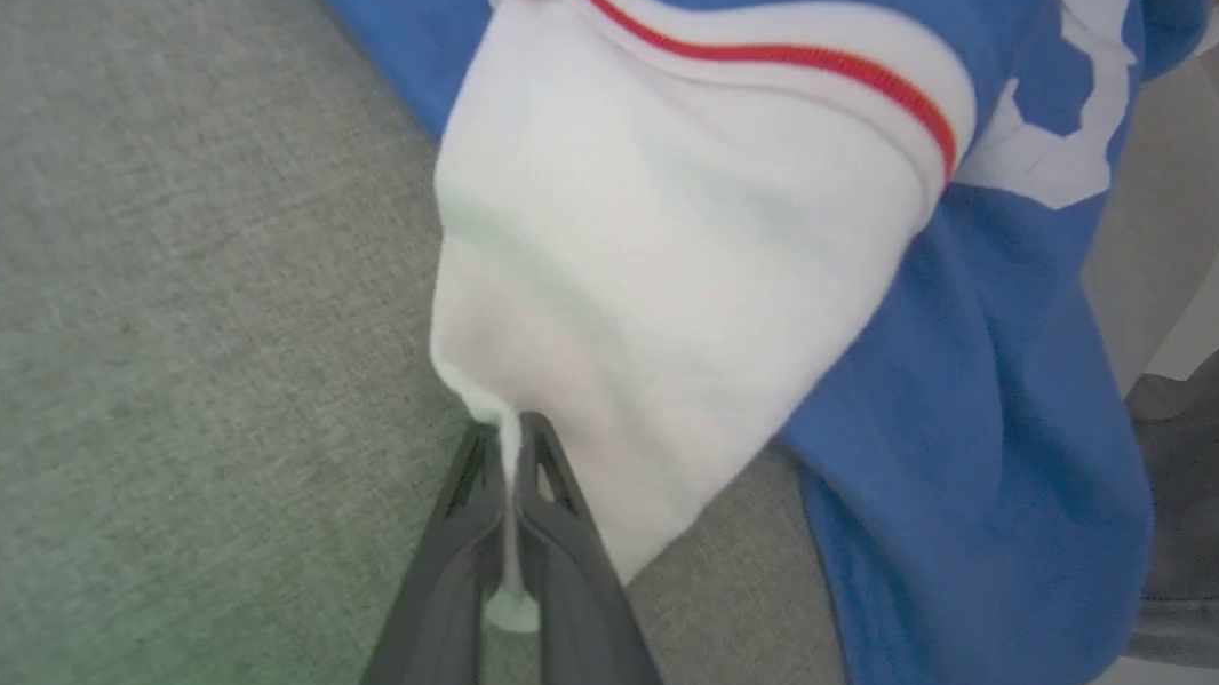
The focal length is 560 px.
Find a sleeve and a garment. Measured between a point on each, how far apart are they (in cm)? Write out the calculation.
Sleeve: at (710, 135), depth: about 10.0 cm
Garment: at (741, 263), depth: about 10.1 cm
Difference across the image: about 2.4 cm
Depth difference = 10.1 - 10.0 = 0.1 cm
Total distance = sqrt(difference across the image^2 + depth difference^2) = sqrt(2.4^2 + 0.1^2) = 2.4 cm
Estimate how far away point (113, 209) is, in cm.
9.3
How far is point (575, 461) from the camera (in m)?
0.11
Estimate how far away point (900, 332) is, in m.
0.13
